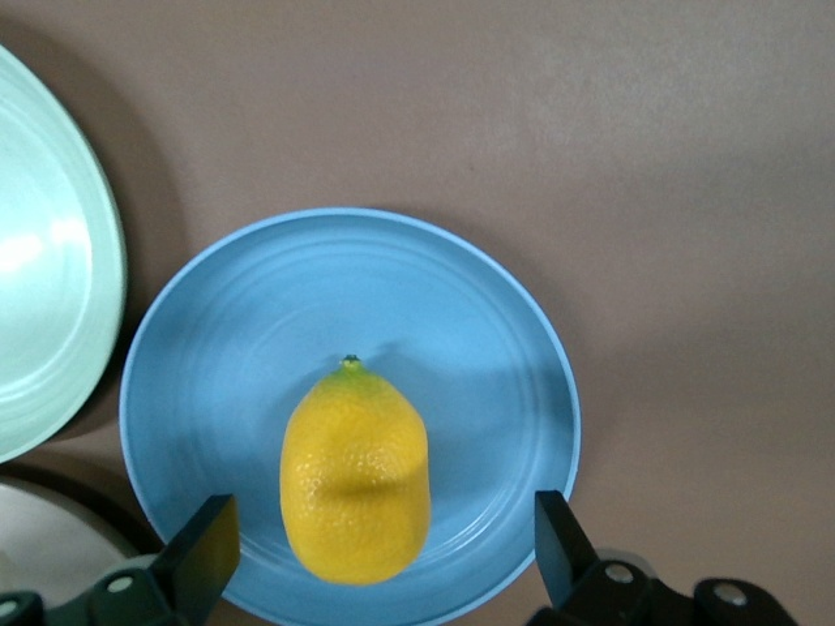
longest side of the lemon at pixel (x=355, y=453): 8.5 centimeters
